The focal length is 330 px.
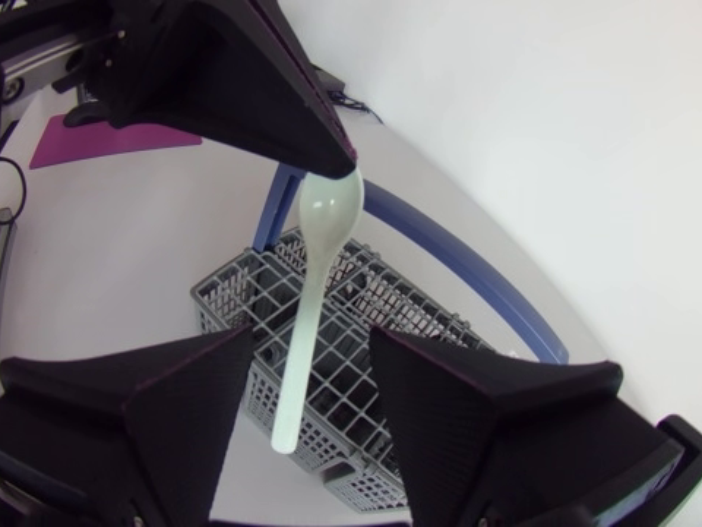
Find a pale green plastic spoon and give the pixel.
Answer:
[316,278]

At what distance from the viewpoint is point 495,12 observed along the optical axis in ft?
1.793

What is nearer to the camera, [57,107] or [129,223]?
[129,223]

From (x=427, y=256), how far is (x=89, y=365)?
509 millimetres

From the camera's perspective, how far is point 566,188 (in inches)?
22.13

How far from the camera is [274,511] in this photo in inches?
8.53

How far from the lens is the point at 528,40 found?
1.697ft

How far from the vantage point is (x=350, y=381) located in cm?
20.2

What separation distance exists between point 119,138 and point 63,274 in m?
0.343

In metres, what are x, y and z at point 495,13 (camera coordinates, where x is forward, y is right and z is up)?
(0.549, 0.350, 0.557)

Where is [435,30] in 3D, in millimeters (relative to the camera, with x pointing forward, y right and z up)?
(690, 237, 597)

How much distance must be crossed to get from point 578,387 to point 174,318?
34.7 centimetres

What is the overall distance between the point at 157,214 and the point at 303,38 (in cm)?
115.2

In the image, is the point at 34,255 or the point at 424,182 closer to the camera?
the point at 34,255

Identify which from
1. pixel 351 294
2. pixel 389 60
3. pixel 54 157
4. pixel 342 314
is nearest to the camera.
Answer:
pixel 342 314

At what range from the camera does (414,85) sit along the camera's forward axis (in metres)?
0.804

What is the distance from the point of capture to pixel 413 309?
10.36 inches

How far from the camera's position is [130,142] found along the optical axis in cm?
48.6
